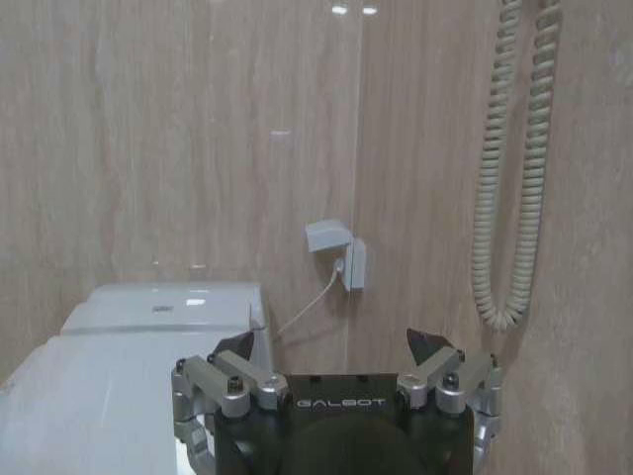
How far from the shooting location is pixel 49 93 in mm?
827

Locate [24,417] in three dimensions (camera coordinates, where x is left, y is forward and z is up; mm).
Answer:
(432, 464, -190)

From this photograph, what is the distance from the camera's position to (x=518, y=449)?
0.33m

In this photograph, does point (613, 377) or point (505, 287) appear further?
point (505, 287)

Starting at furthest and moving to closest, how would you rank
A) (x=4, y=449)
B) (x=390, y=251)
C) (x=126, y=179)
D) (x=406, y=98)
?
(x=126, y=179)
(x=390, y=251)
(x=406, y=98)
(x=4, y=449)

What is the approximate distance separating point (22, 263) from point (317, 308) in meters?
0.84

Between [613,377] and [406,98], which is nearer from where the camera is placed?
[613,377]

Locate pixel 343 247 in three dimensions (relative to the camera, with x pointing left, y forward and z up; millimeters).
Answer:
(-66, 897, -9)

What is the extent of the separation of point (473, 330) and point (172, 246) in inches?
32.52

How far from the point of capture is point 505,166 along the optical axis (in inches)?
13.76

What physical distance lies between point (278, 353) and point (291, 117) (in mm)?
556

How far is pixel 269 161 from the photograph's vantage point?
941 millimetres

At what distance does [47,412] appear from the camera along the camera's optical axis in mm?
472

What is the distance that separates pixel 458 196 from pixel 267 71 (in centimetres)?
64.8

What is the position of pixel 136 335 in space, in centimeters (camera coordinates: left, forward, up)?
(35.5, 61.7, -13.5)

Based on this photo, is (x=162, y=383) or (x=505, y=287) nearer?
(x=505, y=287)

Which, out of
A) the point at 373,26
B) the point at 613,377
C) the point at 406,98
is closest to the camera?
the point at 613,377

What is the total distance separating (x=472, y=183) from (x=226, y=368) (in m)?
0.36

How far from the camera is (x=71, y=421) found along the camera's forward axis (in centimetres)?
46.0

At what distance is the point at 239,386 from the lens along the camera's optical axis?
0.447 ft

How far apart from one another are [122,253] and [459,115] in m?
0.91

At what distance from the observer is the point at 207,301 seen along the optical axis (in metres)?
0.75

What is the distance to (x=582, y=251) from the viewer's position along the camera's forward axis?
10.64 inches
